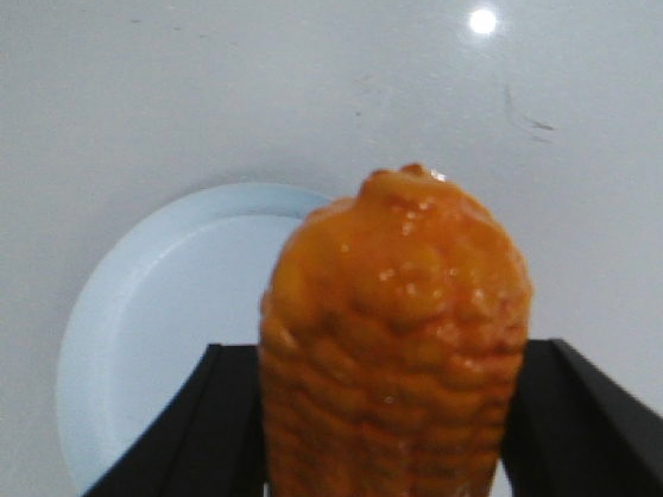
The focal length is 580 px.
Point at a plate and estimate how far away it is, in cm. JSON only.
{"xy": [144, 314], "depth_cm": 28.9}
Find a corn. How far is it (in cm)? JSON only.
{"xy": [398, 278], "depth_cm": 8.7}
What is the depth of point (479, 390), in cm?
9.3
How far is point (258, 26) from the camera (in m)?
0.308
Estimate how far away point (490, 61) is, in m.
0.293
